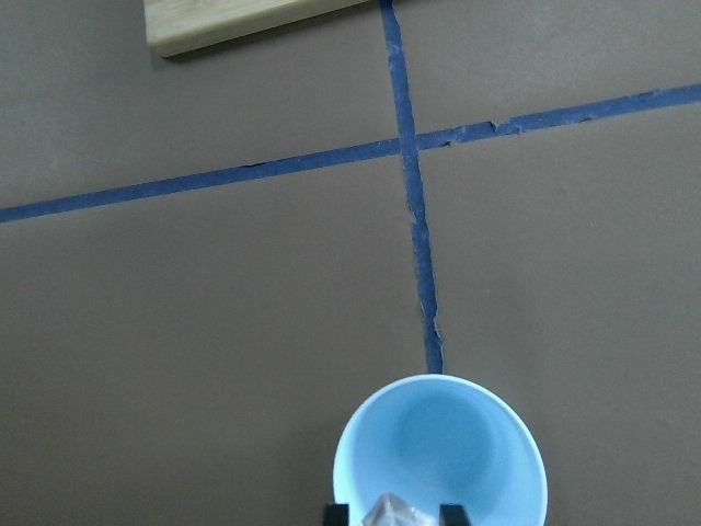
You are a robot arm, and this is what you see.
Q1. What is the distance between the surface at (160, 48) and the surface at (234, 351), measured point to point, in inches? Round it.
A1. Around 8 in, point to point.

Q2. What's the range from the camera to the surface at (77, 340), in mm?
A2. Maybe 320 mm.

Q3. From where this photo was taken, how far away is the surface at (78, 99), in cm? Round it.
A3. Maybe 35 cm.

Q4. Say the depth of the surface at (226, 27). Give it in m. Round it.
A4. Close to 0.32 m.

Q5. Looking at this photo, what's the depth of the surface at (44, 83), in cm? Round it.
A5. Depth: 36 cm.

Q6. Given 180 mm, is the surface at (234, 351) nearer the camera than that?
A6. No.

